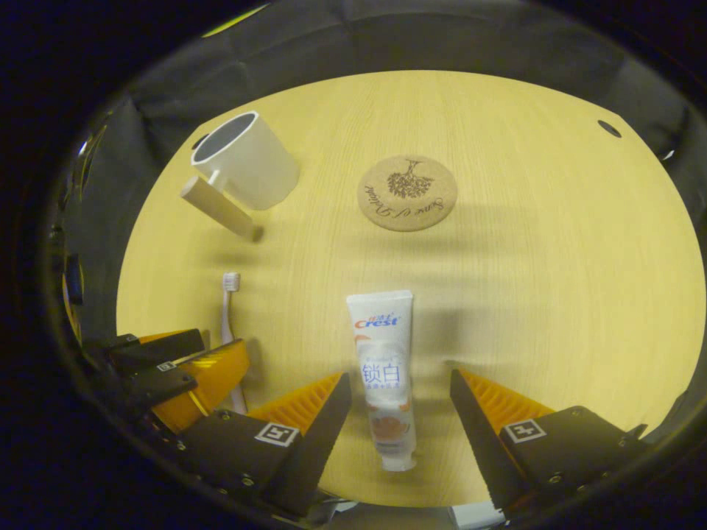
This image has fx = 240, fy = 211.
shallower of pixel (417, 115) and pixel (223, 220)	pixel (223, 220)
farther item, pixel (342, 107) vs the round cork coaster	pixel (342, 107)
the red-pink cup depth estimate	not in this picture
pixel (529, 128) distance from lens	20.2 cm
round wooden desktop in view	1
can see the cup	1
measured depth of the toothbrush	22.1 cm
